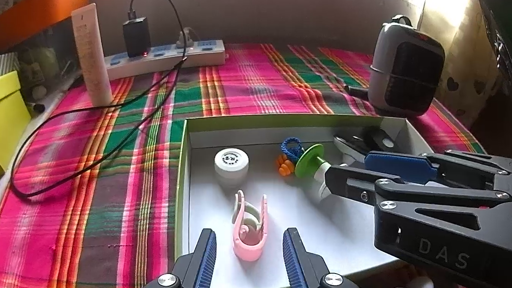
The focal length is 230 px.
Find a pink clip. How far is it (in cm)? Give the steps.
Position in the image: (249, 231)
Endpoints: (249, 203), (249, 261)
Span in pixels = 261 − 203 = 58 px
Real span ≈ 3.9 cm
Distance from the camera = focal length × real span ÷ span in pixels = 230 × 3.9 ÷ 58 = 15.5 cm
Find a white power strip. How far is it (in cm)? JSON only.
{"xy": [205, 53], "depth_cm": 33.7}
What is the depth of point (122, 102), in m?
0.277
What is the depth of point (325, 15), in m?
0.470
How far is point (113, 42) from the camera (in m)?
0.429
